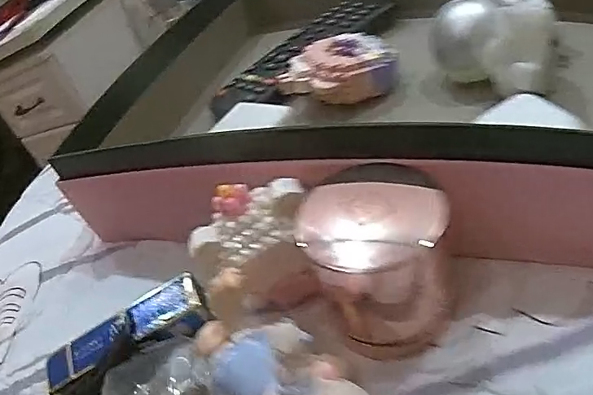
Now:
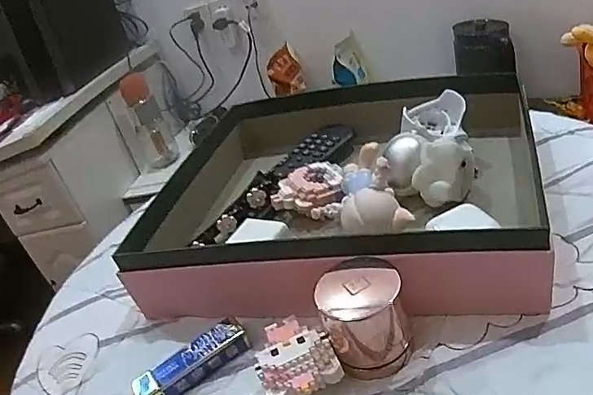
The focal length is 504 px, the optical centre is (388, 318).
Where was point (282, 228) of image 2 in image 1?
[288, 114]
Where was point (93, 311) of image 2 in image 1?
[41, 231]
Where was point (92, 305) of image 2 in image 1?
[42, 224]
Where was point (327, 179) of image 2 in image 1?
[358, 53]
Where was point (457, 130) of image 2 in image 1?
[540, 2]
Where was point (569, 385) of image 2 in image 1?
out of view
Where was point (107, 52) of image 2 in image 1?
out of view
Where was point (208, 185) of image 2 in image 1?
[196, 66]
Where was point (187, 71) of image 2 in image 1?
out of view
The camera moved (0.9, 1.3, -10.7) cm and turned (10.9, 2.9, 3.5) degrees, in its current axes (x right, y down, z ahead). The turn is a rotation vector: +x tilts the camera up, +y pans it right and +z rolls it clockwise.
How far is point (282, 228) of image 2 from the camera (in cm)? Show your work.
Match in image 1: (288, 114)
Lens distortion: too large to triangulate
Depth by eye: about 34.1 cm
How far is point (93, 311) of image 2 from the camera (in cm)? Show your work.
Match in image 1: (41, 231)
Lens distortion: too large to triangulate
Depth by eye: about 35.6 cm
